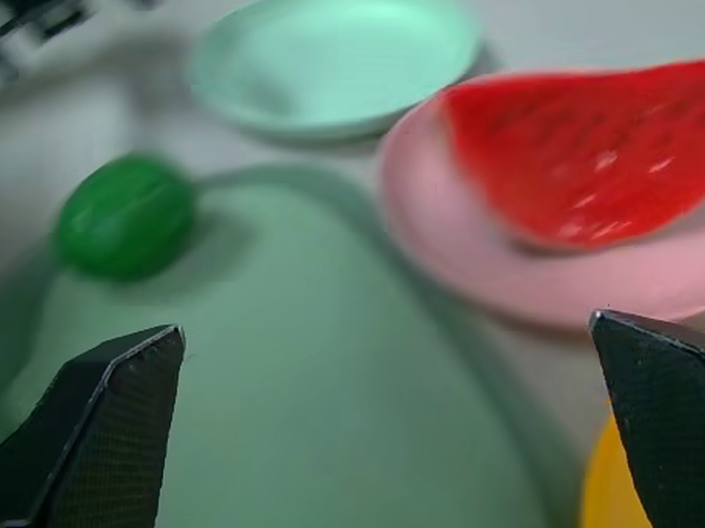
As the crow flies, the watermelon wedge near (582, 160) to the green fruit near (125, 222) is 0.202 metres.
